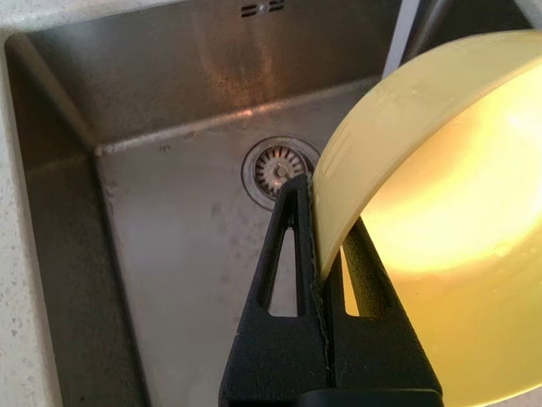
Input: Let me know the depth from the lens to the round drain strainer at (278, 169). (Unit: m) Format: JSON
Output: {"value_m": 0.564}
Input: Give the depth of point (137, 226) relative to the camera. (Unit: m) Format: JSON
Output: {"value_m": 0.520}
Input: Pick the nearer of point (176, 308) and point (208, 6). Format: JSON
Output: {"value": "point (208, 6)"}
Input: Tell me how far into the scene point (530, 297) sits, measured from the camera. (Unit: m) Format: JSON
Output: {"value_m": 0.146}
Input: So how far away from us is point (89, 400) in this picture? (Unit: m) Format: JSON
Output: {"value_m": 0.305}
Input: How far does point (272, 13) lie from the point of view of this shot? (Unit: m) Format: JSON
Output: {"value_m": 0.453}
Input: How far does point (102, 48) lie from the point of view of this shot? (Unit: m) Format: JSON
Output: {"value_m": 0.418}
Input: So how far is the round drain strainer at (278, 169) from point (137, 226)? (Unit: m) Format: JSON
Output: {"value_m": 0.195}
